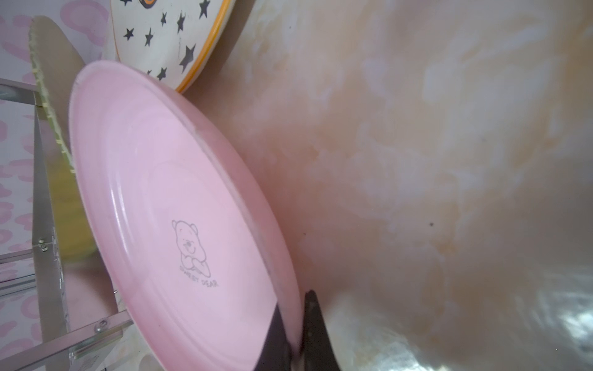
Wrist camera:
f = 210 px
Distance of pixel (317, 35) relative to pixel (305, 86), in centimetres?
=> Roughly 2.3 cm.
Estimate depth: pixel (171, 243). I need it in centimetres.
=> Roughly 15.5 cm.
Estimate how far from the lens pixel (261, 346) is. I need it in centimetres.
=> Roughly 12.8 cm.
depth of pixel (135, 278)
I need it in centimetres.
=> Roughly 17.9 cm.
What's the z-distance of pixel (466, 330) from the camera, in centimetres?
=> Roughly 7.6 cm.
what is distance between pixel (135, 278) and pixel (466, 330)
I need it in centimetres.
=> Roughly 22.7 cm.
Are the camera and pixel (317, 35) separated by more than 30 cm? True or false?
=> False.
